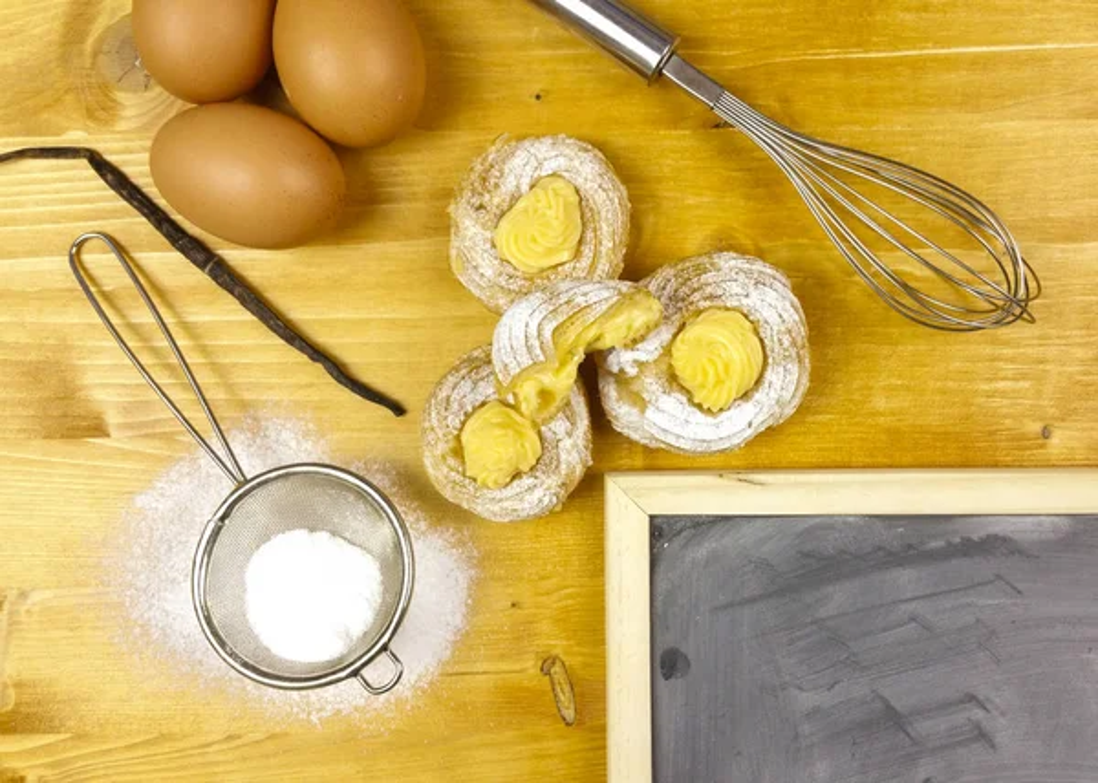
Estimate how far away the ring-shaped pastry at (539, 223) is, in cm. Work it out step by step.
Opposite edges: (448, 223), (630, 223)
Physical size ~ 5.5 cm
Size in the image = 630 - 448 = 182 px
Focal length ~ 1430 px
Distance = focal length * physical size / size in the image = 1430 * 5.5 / 182 = 43.2 cm
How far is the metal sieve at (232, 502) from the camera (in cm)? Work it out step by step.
Opposite edges: (110, 234), (276, 688)
Physical size ~ 15.1 cm
Size in the image = sqrt((276 - 110)**2 + (688 - 234)**2) = 483 px
Distance = focal length * physical size / size in the image = 1430 * 15.1 / 483 = 44.7 cm
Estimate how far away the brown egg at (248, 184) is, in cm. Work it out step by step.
Opposite edges: (151, 175), (345, 175)
Physical size ~ 5.7 cm
Size in the image = 345 - 151 = 194 px
Distance = focal length * physical size / size in the image = 1430 * 5.7 / 194 = 42.0 cm
